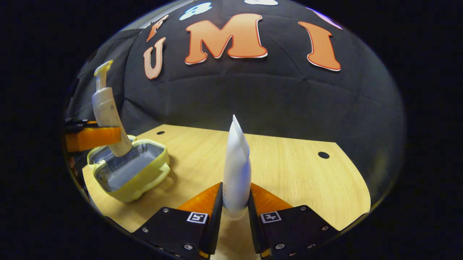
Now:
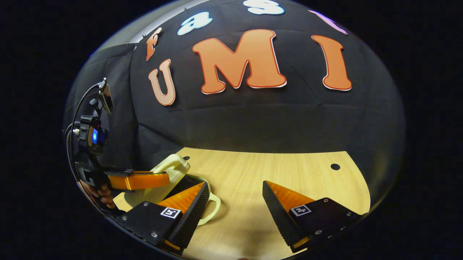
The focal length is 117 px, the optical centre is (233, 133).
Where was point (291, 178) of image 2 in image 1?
[268, 159]
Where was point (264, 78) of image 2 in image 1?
[245, 49]
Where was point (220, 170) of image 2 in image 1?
[189, 144]
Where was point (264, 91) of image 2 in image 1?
[244, 61]
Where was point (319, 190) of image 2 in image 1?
[304, 178]
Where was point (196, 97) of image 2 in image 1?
[180, 69]
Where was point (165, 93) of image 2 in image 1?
[153, 67]
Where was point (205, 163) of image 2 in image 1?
[178, 137]
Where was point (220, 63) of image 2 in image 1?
[206, 37]
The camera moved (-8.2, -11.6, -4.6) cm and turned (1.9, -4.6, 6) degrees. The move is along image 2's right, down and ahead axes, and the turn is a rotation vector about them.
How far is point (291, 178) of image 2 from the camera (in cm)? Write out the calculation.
Same point in image 1: (268, 159)
Lens distortion: too large to triangulate
Depth ≈ 41.3 cm
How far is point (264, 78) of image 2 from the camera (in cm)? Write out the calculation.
Same point in image 1: (245, 49)
Lens distortion: too large to triangulate
Depth ≈ 38.7 cm
